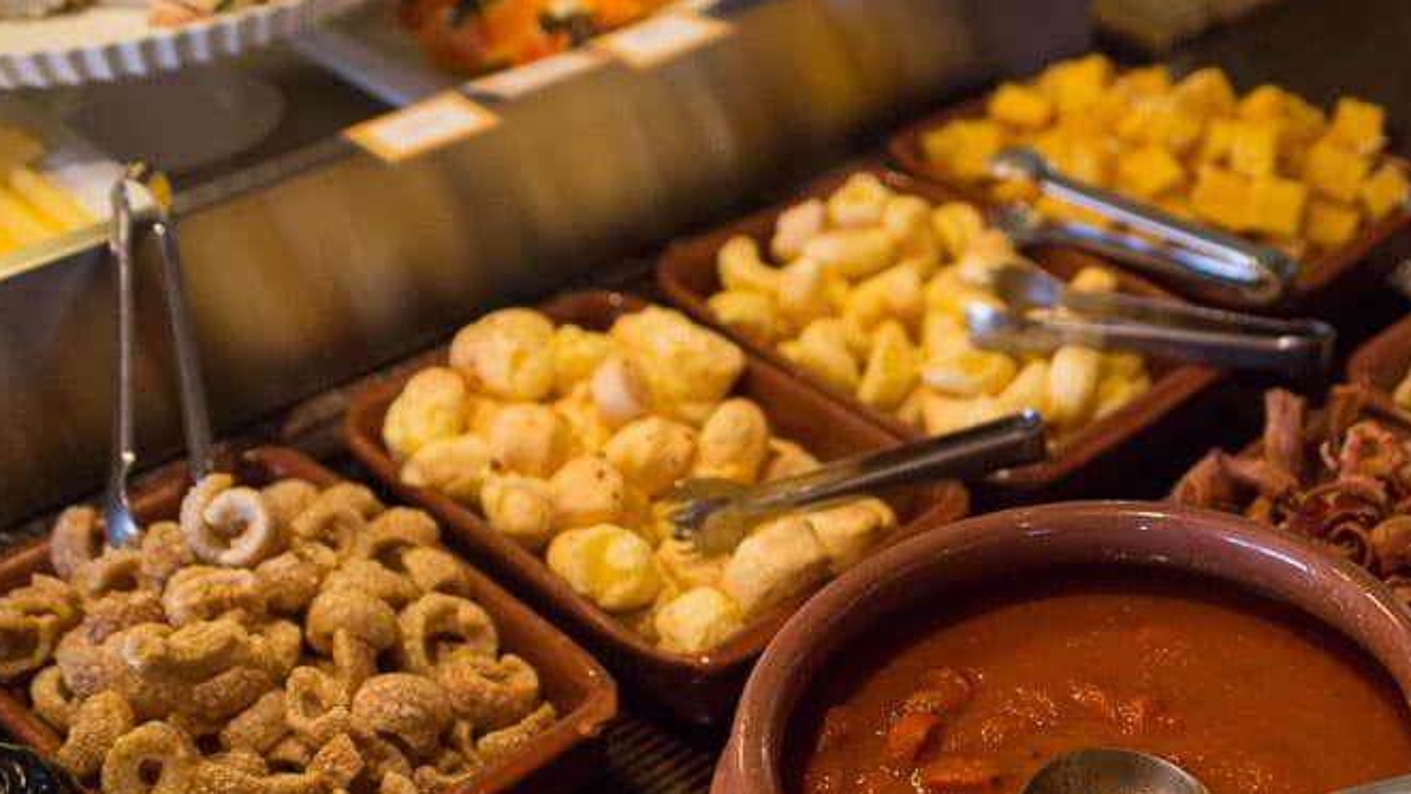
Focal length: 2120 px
depth at the metal serving spoon at column 1405, row 790 (mm): 608
the serving tongs at column 182, row 342 aperture needed (mm): 35
range the metal serving spoon at column 1405, row 790 to the serving tongs at column 182, row 342 (mm): 577
the serving tongs at column 182, row 342 distance to camera (mm): 915
